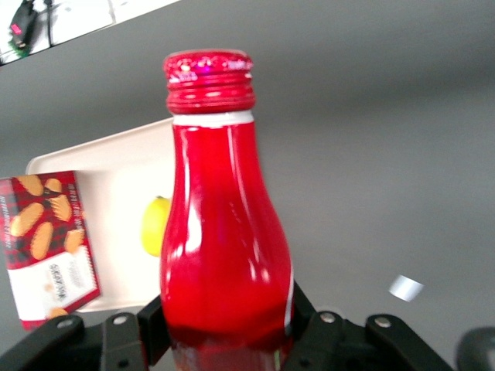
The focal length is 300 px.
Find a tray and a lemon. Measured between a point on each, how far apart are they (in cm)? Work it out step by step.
Tray: at (124, 169), depth ≈ 44.5 cm
Lemon: at (157, 212), depth ≈ 39.9 cm
Difference across the image ≈ 8.7 cm
Depth difference = 44.5 - 39.9 = 4.6 cm
Straight-line distance = √(difference across the image² + depth difference²) = √(8.7² + 4.6²) = 9.8 cm
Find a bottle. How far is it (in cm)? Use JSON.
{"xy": [227, 277], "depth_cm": 9.1}
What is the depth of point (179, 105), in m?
0.088
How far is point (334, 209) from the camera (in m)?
0.386
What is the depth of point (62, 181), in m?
0.442
